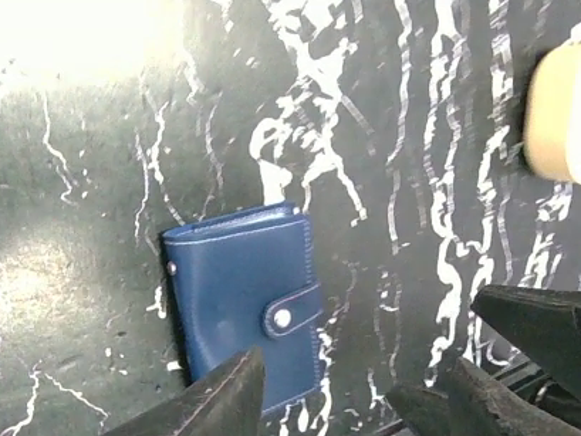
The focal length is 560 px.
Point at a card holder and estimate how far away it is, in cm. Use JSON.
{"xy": [246, 286], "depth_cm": 27.7}
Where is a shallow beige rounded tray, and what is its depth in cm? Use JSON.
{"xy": [567, 80], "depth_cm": 39.0}
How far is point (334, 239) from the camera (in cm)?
32.9
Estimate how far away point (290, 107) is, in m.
0.29
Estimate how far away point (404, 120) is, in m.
0.34
